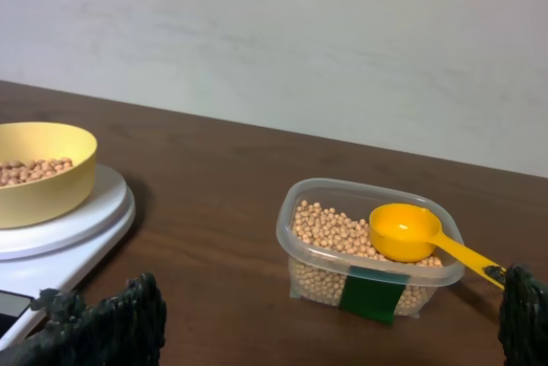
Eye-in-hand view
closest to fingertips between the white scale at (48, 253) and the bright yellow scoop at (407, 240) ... bright yellow scoop
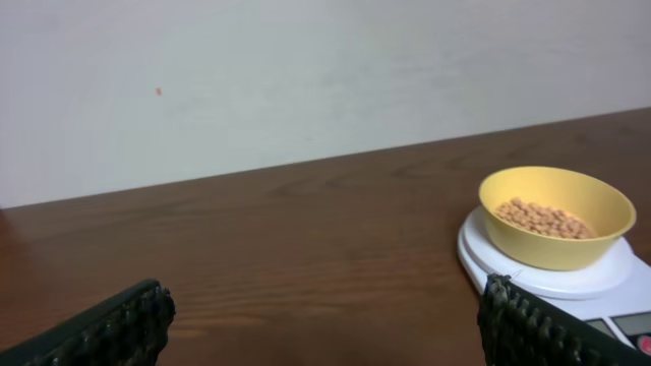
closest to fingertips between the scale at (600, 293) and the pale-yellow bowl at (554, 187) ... scale
